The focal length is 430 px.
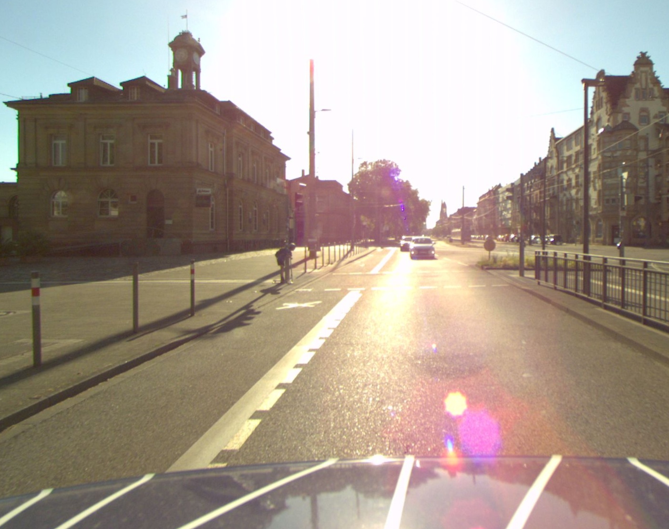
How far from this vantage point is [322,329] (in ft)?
26.4

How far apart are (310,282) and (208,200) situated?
17959 millimetres

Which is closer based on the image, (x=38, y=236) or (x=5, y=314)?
(x=5, y=314)

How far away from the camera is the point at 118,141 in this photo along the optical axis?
32.1 m

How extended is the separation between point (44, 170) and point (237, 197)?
1227cm

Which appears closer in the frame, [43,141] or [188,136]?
[188,136]

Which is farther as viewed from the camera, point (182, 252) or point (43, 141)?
point (43, 141)

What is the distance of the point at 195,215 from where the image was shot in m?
31.5

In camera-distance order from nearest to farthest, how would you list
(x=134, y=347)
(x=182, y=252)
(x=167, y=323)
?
(x=134, y=347)
(x=167, y=323)
(x=182, y=252)

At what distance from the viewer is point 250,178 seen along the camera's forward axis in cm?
3934

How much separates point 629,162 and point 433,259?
41.0 meters

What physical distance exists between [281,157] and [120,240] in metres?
22.5

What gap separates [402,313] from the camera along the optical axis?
30.2ft

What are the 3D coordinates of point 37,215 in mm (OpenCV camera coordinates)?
(-19589, -3458, 33459)

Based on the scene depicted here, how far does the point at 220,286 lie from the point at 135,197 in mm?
21006

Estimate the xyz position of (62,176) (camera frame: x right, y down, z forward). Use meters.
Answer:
(-17.84, -6.07, 32.88)

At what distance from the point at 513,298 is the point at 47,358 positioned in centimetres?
890

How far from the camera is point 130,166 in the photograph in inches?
1256

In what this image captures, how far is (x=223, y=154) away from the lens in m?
35.6

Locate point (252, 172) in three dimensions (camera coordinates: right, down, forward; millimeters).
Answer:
(-6784, -8188, 40043)

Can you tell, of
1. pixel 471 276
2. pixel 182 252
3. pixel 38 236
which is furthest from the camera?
pixel 182 252

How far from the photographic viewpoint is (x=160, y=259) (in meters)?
27.5

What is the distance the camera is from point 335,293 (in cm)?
1271
